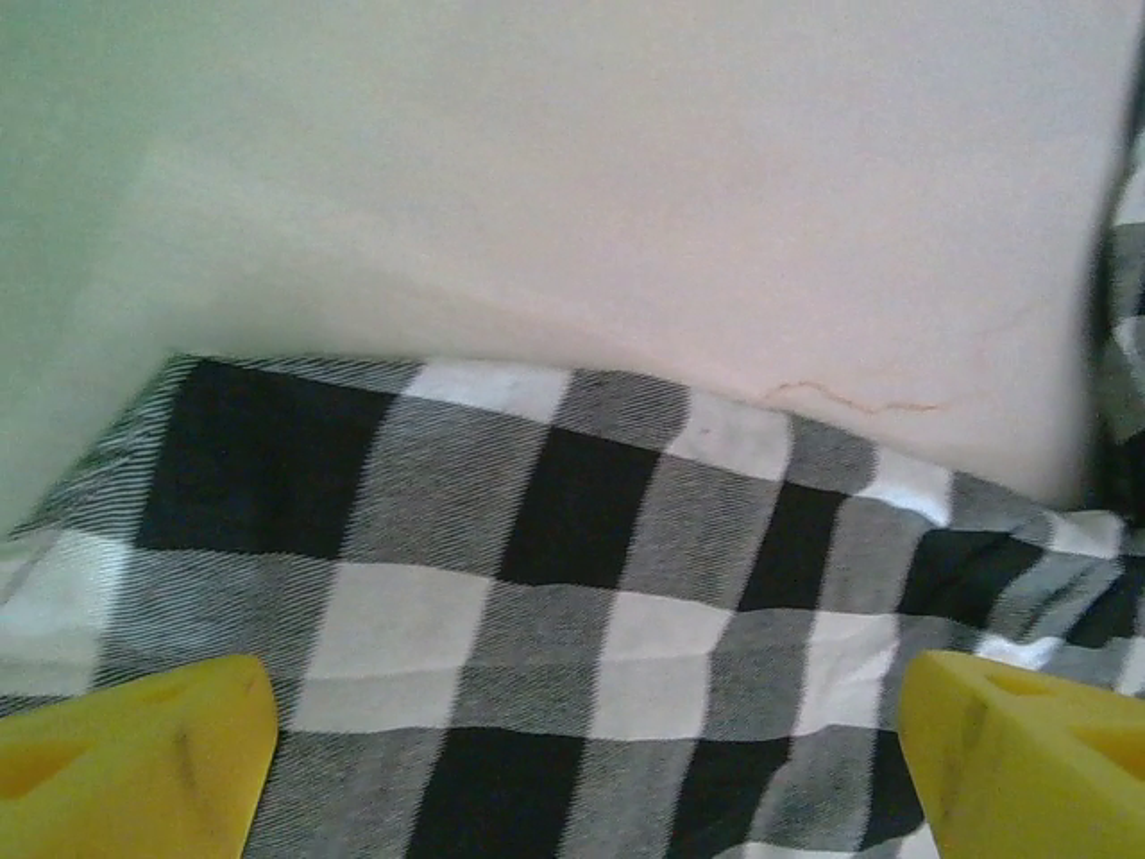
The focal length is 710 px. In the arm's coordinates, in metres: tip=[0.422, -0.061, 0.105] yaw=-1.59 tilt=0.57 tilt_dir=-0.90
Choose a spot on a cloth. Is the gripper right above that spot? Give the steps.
Cloth: at (562, 612)
Where the gripper would land: (434, 549)
Error right in the image ≈ 0.034 m
Error up in the image ≈ -0.022 m
Image right, in the arm's axes = (cos(yaw), sin(yaw)) = (cos(-1.59), sin(-1.59)) = (-0.019, -1.000)
Image up, in the arm's axes = (-sin(yaw), cos(yaw)) = (1.000, -0.019)
Move = error right × image right + error up × image up = 0.034 × (-0.019, -1.000) + (-0.022) × (1.000, -0.019) = (-0.023, -0.034) m
Target = tip + move = (0.422, -0.061) + (-0.023, -0.034) = (0.399, -0.095) m
Length of the move = √((-0.023)² + (-0.034)²) = 0.041 m
Lined up (within 0.02 m)? 0.041 ≥ 0.02, so no
